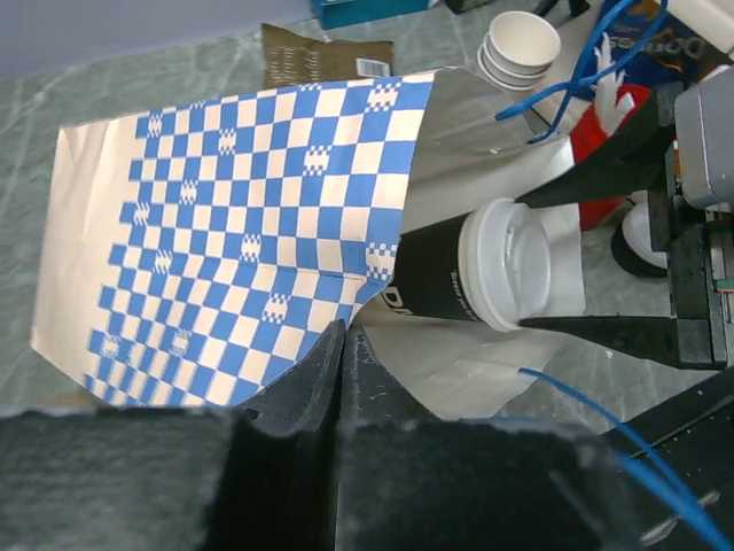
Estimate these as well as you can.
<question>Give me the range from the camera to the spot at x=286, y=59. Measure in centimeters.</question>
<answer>61.7 cm</answer>
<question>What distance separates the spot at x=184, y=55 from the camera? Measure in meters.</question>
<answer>0.642 m</answer>
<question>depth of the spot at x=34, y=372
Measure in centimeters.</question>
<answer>45.8 cm</answer>
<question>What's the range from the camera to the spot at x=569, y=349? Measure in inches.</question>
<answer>21.0 in</answer>
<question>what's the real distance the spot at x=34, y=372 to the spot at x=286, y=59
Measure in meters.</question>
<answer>0.488 m</answer>
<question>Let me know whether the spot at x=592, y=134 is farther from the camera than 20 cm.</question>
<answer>yes</answer>
